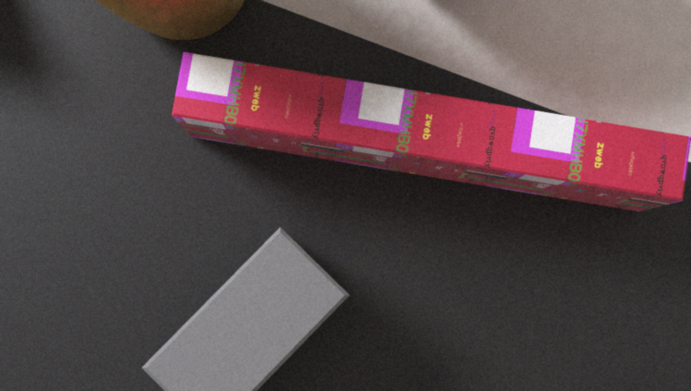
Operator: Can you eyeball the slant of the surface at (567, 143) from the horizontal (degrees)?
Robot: 0°
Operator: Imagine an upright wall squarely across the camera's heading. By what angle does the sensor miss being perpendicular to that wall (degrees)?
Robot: 5°
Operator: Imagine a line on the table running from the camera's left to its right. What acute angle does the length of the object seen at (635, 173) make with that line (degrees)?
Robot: 9°
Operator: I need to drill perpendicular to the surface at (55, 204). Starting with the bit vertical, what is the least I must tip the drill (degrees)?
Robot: 0°
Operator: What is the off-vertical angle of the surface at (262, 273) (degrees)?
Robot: 90°
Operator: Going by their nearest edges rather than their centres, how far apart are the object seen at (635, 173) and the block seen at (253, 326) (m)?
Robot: 0.033 m
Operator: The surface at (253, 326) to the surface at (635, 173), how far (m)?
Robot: 0.146 m
